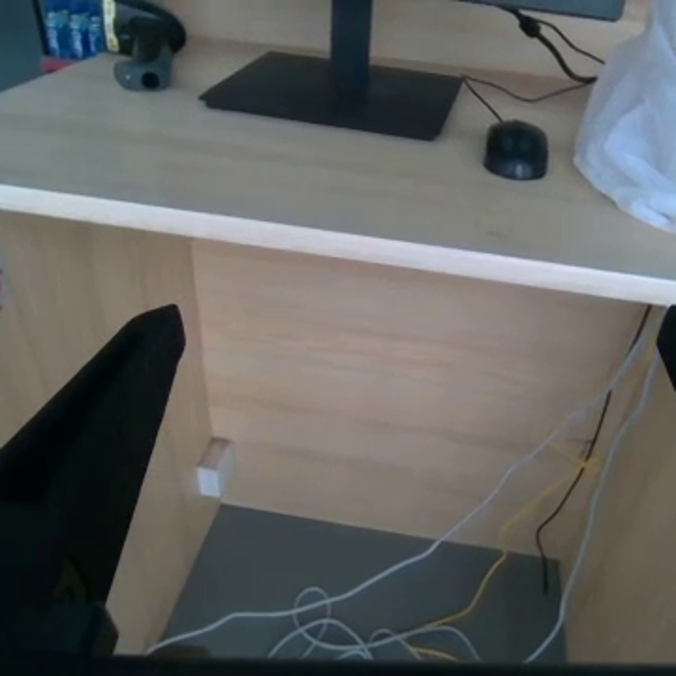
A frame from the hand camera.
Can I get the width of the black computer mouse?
That'd be about 0.051 m.
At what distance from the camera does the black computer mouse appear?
I'd estimate 0.510 m.
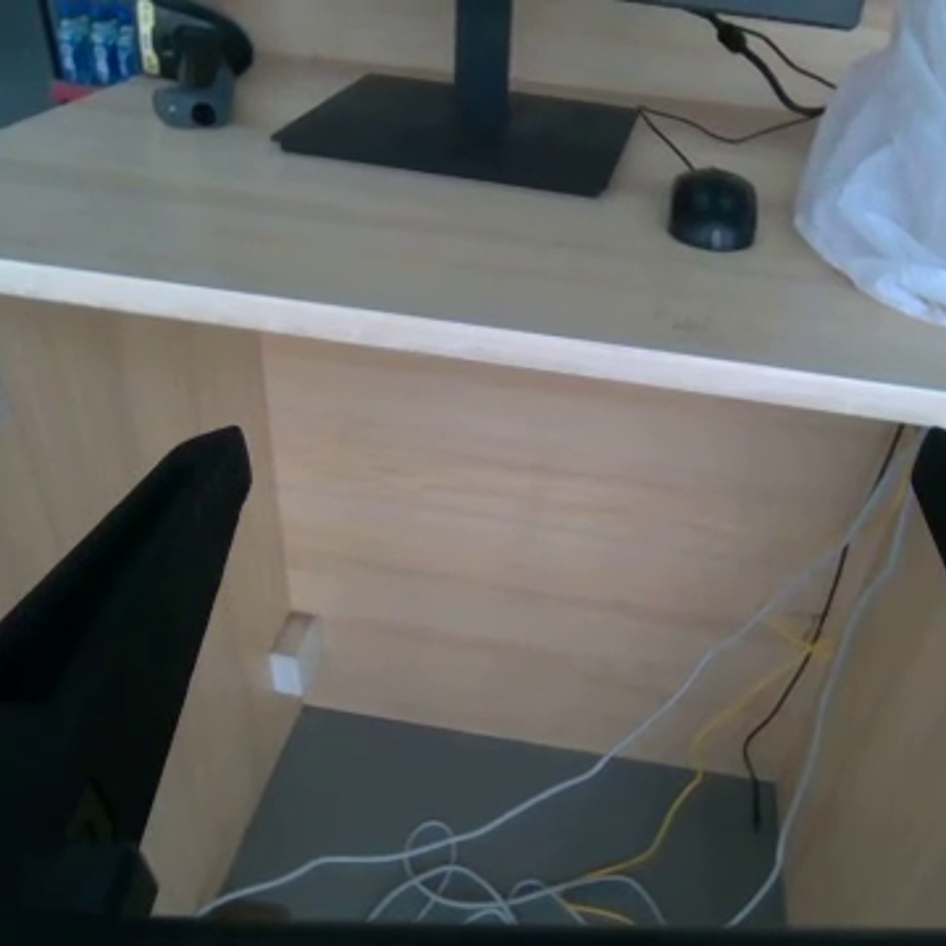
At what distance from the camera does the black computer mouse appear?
I'd estimate 0.510 m.
